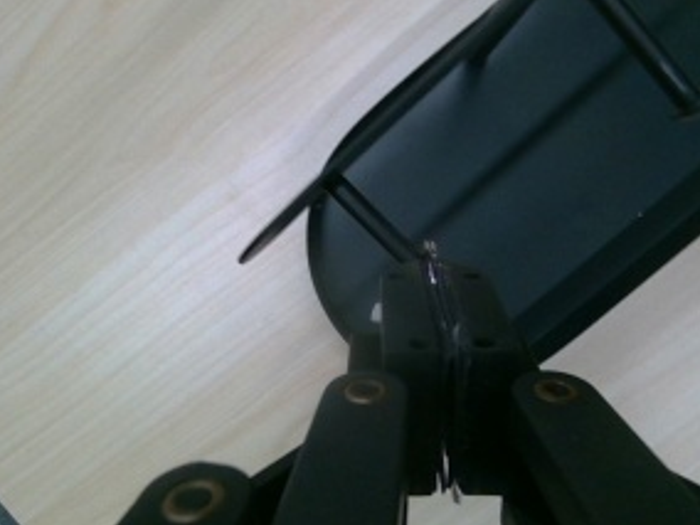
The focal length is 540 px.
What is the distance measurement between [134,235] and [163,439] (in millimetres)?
117

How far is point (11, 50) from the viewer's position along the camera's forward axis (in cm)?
29.6

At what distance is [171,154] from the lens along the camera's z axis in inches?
11.63

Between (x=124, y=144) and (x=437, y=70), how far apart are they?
172 mm

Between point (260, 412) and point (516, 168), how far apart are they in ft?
0.642

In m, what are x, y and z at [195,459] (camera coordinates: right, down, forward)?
(-0.088, 0.113, 0.308)

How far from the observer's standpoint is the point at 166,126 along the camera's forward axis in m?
0.294

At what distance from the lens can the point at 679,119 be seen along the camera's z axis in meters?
0.276

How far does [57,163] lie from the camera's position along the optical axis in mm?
299

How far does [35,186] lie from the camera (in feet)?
0.987

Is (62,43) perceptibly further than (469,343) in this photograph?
Yes

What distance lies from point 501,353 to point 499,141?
22.7 cm

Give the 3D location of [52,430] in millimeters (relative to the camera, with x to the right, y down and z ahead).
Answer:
(-169, 96, 311)

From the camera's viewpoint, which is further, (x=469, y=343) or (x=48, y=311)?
(x=48, y=311)

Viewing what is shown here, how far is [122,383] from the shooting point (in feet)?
1.007

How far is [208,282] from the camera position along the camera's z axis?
0.300 metres

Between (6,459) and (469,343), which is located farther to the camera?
(6,459)
